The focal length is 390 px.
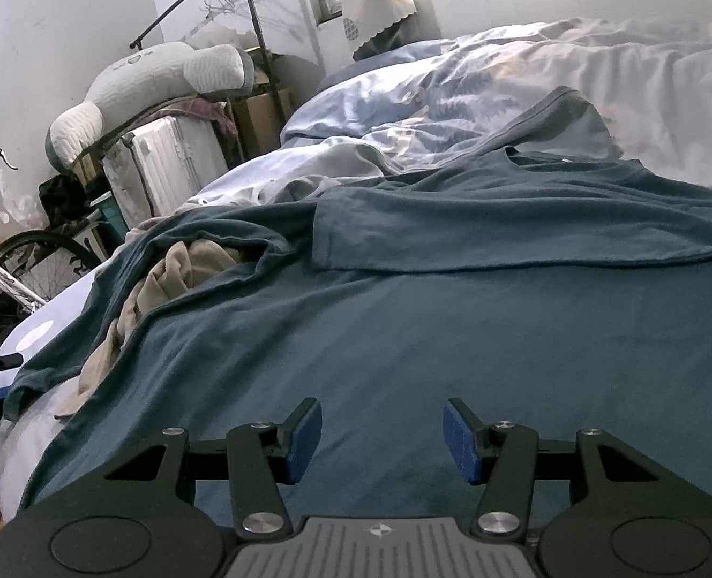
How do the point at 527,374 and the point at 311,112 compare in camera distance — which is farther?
the point at 311,112

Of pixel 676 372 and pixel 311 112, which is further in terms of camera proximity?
pixel 311 112

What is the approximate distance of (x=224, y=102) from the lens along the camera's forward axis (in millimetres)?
1284

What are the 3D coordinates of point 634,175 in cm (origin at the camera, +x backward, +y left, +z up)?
(-33.1, -28.4, 12.2)

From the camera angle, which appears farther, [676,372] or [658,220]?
[658,220]

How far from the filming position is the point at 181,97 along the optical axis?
1164mm

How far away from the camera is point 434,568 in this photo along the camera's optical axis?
4.4cm

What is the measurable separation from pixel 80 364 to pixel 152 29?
7.422 ft

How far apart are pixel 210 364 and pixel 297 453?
176mm

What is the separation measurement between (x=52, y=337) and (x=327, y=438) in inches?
21.37

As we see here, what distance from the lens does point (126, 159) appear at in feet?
3.625

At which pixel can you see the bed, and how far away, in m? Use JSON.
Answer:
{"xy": [674, 89], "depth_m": 0.459}

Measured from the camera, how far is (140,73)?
1081mm

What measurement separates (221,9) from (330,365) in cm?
196.4

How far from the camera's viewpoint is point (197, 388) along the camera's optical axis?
0.236 metres

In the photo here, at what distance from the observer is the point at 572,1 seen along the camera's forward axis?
32.13 inches

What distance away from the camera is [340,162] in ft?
1.989

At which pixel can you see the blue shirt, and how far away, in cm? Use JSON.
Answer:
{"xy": [433, 281], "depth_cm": 29.6}

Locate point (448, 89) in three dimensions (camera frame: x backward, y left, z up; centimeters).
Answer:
(-76.2, -18.9, 42.6)
